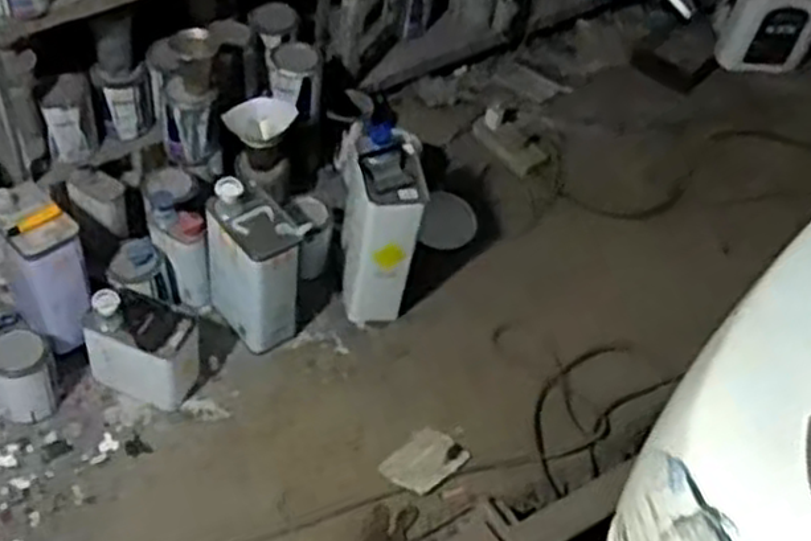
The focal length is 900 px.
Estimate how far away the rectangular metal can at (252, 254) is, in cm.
161.8
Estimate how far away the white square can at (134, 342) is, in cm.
158.0
